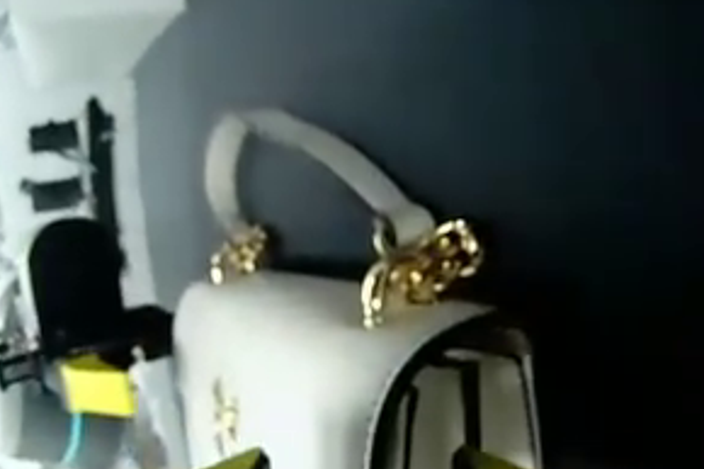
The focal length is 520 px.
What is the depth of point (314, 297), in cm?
16.4
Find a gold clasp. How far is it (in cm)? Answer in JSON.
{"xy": [416, 273], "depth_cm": 13.6}
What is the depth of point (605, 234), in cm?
10.8
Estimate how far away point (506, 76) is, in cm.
12.4
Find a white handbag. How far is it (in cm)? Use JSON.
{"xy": [362, 385], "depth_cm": 11.0}
